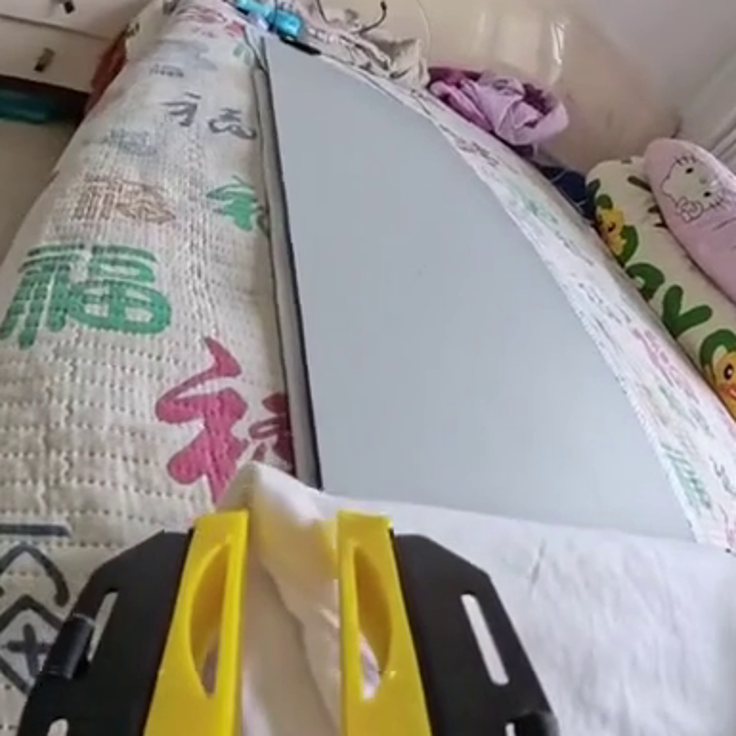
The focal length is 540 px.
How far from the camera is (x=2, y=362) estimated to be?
0.225 m

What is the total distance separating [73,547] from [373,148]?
713 mm

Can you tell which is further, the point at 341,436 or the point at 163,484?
the point at 341,436

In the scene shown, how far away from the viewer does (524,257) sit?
0.788m

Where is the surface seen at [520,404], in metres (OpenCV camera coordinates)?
(0.121, 0.026, 0.420)

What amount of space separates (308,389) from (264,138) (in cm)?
40.9

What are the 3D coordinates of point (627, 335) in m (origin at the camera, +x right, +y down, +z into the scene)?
(0.462, -0.074, 0.918)

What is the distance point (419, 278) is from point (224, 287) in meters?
0.198

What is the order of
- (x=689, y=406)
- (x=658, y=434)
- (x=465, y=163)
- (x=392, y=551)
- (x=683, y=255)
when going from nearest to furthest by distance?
(x=392, y=551) → (x=658, y=434) → (x=689, y=406) → (x=465, y=163) → (x=683, y=255)

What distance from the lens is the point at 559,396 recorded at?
0.481m

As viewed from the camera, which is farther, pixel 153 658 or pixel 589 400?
pixel 589 400

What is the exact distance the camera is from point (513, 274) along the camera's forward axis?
67.8 centimetres

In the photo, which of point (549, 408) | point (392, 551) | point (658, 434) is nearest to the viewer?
point (392, 551)

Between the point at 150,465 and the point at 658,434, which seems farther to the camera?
the point at 658,434

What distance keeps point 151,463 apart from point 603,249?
154.0cm

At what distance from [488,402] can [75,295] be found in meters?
0.283

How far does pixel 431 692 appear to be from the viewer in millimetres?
71

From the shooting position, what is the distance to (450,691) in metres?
0.071

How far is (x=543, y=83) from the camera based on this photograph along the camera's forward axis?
1.970m

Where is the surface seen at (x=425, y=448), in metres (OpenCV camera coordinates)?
(0.034, 0.046, 0.309)

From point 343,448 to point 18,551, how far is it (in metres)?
0.162

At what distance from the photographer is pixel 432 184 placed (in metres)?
0.792

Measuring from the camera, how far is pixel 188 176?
445 millimetres
